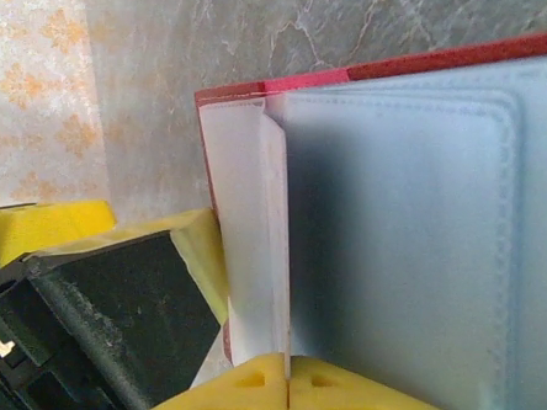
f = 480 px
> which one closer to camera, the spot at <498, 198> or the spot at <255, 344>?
The spot at <498, 198>, it seems.
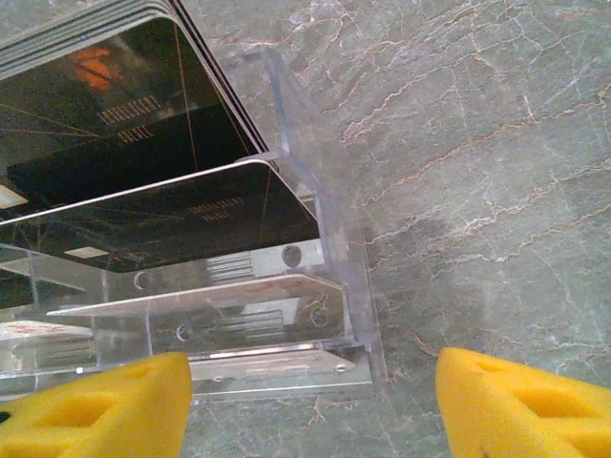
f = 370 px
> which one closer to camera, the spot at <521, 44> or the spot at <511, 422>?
The spot at <511, 422>, it seems.
